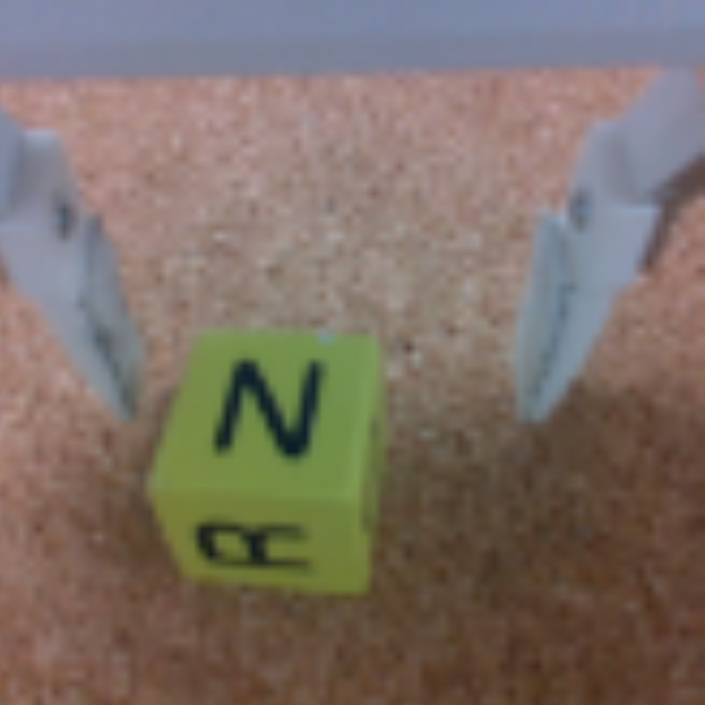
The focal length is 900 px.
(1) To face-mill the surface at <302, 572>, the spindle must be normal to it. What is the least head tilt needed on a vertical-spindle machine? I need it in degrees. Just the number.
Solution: 90
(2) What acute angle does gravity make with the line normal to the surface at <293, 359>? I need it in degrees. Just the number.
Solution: 1
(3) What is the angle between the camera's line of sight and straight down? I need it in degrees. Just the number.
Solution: 41
